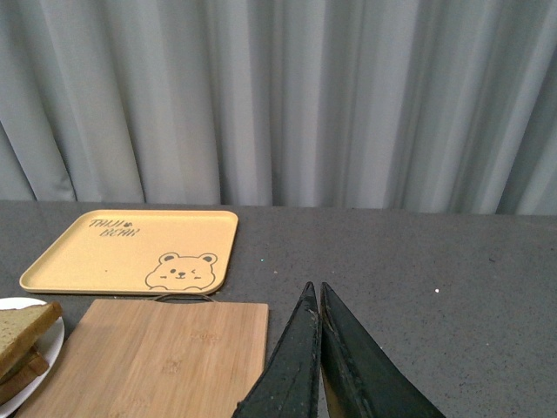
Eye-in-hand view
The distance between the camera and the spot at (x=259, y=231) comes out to 0.654m.
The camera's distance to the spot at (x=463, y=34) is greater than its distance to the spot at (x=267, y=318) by 0.120m.
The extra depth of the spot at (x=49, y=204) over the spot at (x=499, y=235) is 0.100m.
